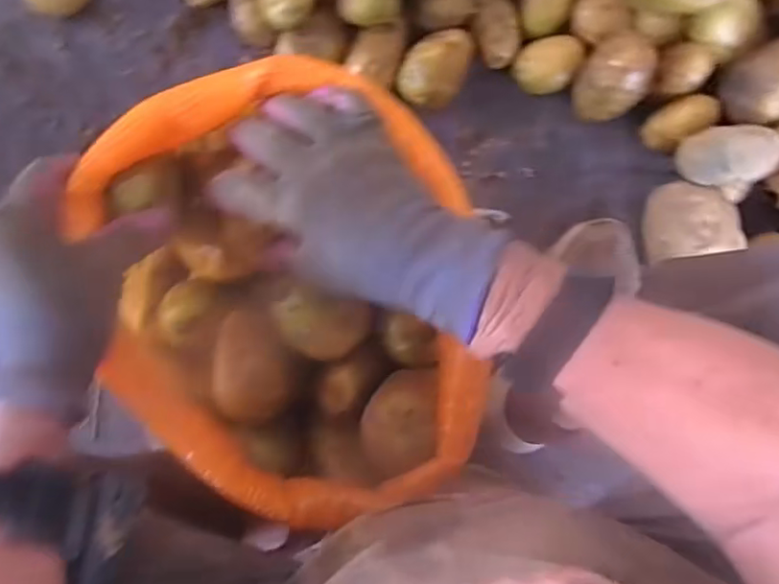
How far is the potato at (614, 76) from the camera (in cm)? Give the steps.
Edges: (615, 35), (615, 119)
True span ≈ 8.7 cm
Span in pixels = 119 - 35 = 84 px
Focal length ≈ 570 px
Depth = focal length × true span / span in pixels = 570 × 8.7 / 84 = 59.0 cm
